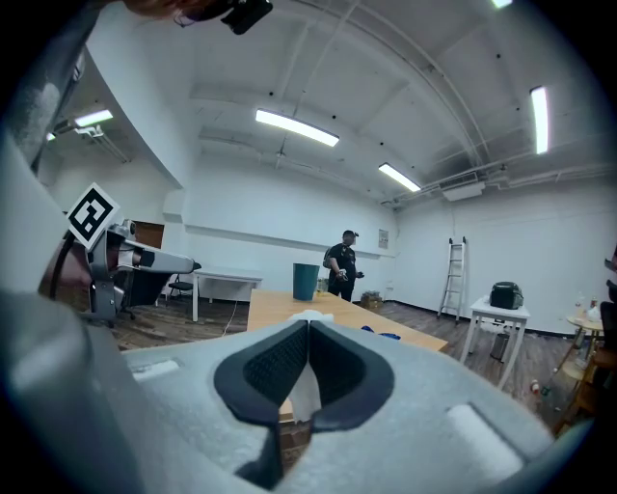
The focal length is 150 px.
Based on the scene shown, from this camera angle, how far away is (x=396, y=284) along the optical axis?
398.3 centimetres

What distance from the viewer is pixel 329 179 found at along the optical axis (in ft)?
10.803

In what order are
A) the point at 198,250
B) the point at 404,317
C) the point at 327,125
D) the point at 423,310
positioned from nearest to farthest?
the point at 327,125, the point at 198,250, the point at 404,317, the point at 423,310

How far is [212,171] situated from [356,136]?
2805 millimetres

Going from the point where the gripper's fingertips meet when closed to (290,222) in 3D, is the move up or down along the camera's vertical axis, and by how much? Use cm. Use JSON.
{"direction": "up", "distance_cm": 57.9}

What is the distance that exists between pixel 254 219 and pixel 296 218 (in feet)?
2.855

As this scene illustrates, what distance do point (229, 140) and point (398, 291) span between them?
218.18 inches

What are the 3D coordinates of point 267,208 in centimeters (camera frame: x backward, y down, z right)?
(-279.2, -77.8, -88.1)

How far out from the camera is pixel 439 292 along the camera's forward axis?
2787mm

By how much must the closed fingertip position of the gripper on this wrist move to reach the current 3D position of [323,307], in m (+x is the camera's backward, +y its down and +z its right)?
(-0.867, 0.365, 0.091)

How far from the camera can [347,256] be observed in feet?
7.434

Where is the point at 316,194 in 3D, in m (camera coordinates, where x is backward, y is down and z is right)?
(-3.218, -1.224, 0.120)

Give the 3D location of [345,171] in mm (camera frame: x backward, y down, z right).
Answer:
(-3125, -1789, 799)

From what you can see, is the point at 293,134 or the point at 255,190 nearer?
the point at 293,134

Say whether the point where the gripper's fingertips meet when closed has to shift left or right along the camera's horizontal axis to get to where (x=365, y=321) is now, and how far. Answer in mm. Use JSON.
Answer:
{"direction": "right", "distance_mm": 314}

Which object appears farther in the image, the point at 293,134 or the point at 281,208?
the point at 281,208

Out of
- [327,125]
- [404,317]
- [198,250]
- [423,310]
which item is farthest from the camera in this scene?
[423,310]

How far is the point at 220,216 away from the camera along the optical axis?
2.442 meters

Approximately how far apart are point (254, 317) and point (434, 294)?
4108mm

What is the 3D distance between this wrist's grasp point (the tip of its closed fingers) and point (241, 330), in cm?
217.6

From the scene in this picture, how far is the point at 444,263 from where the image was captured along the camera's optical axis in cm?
278.7

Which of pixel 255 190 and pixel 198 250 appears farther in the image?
pixel 255 190

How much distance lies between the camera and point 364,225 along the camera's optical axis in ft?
12.301

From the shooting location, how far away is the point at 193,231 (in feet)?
7.493

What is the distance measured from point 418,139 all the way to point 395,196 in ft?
5.550

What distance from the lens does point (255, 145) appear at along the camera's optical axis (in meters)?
2.387

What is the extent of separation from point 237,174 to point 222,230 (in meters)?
1.165
